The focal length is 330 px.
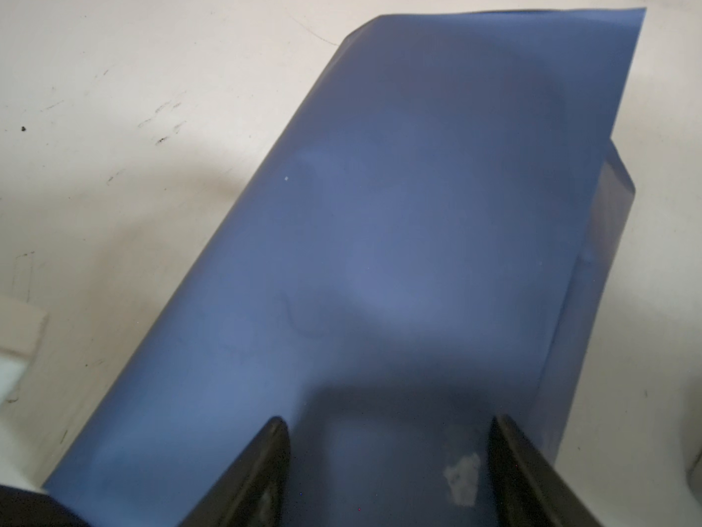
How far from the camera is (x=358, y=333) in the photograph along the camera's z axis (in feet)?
0.364

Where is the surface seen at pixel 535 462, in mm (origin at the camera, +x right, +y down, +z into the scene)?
(40, 40, 69)

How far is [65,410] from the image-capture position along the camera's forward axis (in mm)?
209

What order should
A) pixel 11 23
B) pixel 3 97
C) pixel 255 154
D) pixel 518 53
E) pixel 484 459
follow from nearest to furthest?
pixel 484 459 < pixel 518 53 < pixel 255 154 < pixel 3 97 < pixel 11 23

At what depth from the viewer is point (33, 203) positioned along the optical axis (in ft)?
0.882

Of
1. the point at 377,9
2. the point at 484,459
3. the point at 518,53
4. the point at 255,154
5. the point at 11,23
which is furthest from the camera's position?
the point at 11,23

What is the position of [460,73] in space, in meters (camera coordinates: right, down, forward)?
(0.048, -0.077, 0.138)

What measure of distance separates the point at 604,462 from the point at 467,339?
11.5cm

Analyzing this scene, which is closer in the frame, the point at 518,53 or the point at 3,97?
the point at 518,53

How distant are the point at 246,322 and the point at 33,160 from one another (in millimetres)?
286

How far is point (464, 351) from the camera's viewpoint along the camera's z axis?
0.340 feet

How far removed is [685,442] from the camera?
14.7 centimetres

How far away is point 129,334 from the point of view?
0.218 meters

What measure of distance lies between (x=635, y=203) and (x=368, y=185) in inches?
6.89

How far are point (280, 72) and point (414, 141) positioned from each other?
0.631ft

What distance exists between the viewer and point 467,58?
140mm

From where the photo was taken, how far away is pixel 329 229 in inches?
4.96

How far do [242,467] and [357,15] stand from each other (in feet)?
1.040

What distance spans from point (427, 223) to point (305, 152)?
0.060 metres

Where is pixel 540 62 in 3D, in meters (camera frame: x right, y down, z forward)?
(0.079, -0.078, 0.129)

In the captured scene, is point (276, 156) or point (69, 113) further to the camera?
point (69, 113)

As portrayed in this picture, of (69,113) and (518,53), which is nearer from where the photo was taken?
(518,53)

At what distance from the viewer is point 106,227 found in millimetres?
249
